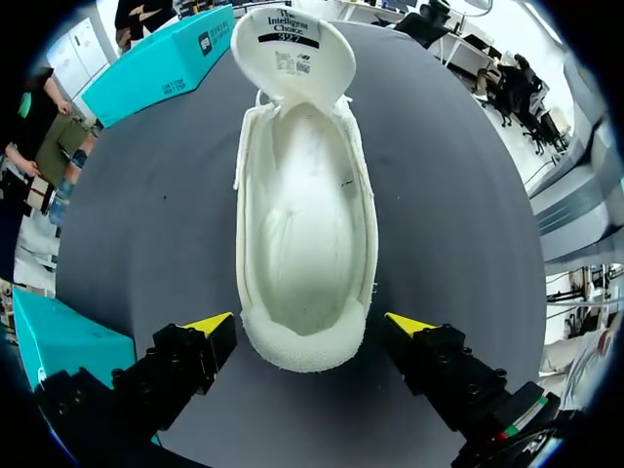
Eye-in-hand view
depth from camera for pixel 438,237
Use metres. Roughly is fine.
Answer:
The camera is 0.20 metres from pixel 438,237.
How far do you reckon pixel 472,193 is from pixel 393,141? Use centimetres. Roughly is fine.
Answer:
Estimated: 13 centimetres.
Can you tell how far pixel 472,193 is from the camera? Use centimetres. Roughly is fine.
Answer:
It's roughly 22 centimetres from the lens.
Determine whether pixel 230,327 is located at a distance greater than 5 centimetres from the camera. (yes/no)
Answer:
yes
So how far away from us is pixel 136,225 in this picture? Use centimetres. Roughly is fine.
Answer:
19 centimetres.
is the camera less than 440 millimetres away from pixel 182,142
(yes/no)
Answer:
yes
